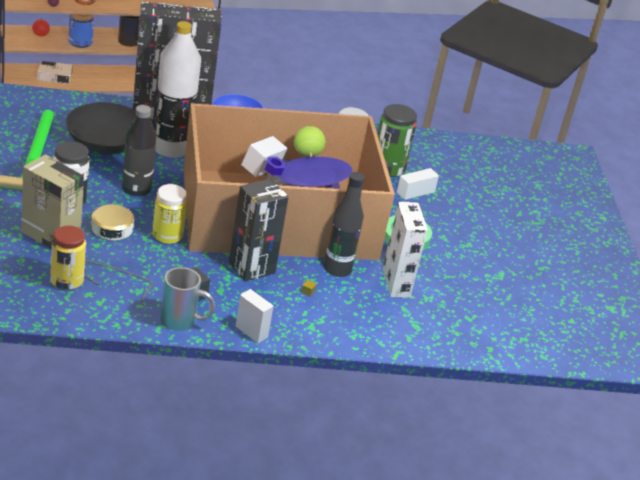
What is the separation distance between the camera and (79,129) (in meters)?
2.906

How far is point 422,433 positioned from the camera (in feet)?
11.279

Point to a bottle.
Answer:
(139, 154)

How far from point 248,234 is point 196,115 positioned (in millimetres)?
385

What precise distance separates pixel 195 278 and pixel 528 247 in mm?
808

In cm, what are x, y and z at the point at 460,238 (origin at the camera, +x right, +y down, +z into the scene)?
(30.8, -0.3, 282.3)

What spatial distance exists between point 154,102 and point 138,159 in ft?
0.952

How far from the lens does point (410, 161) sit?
3.045m

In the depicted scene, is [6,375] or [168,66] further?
[6,375]

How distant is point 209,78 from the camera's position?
9.602 ft

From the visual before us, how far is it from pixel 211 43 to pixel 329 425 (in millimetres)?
1104

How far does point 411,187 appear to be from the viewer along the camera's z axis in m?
2.898

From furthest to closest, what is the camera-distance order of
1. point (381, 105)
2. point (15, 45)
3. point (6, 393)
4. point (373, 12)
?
1. point (373, 12)
2. point (381, 105)
3. point (15, 45)
4. point (6, 393)

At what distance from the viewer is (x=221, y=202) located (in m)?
2.571

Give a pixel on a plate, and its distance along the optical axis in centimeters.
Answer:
(315, 171), 274.2 centimeters

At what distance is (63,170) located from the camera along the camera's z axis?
8.254ft

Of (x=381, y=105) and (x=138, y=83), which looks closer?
(x=138, y=83)

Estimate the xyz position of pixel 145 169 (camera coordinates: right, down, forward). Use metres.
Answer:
(-0.369, -0.149, 2.723)

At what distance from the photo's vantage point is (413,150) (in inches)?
121.51
